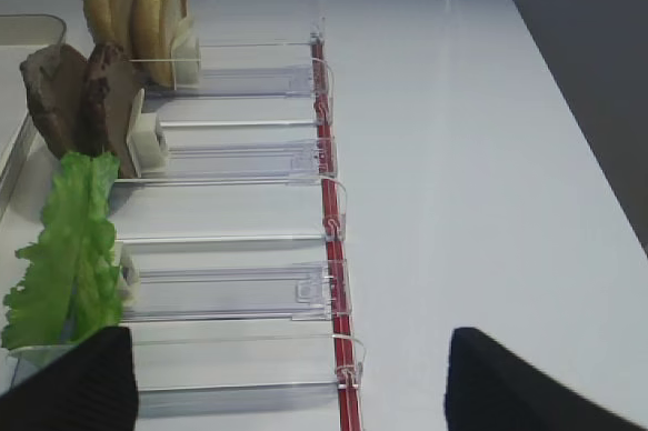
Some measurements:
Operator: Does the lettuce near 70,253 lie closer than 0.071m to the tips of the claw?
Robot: No.
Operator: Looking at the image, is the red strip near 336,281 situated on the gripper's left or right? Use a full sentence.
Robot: The lateral correction needed for the red strip near 336,281 is to the right.
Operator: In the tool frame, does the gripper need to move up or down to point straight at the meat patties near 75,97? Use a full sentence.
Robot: For pointing at the meat patties near 75,97, the required vertical shift in the gripper frame is up.
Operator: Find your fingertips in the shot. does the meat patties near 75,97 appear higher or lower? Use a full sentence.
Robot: In the shot, the meat patties near 75,97 appears higher than the fingertips.
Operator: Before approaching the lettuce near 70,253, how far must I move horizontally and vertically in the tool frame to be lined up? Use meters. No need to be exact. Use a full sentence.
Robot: The in-plane displacement from the gripper axis to the lettuce near 70,253 amounts to 0.11m left and 0.03m down.
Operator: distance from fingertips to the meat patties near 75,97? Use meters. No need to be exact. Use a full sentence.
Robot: From the end effector fingertips to the meat patties near 75,97 it is 0.29m.
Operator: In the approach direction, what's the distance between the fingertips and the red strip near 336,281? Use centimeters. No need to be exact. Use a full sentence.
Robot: Counting only the direction the gripper points, the red strip near 336,281 is ahead of the jaw tips by 20cm.
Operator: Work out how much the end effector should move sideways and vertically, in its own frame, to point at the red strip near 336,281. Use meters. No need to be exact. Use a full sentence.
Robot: To center the red strip near 336,281 on the tool axis, the gripper moves 0.03m right and 0.08m down.
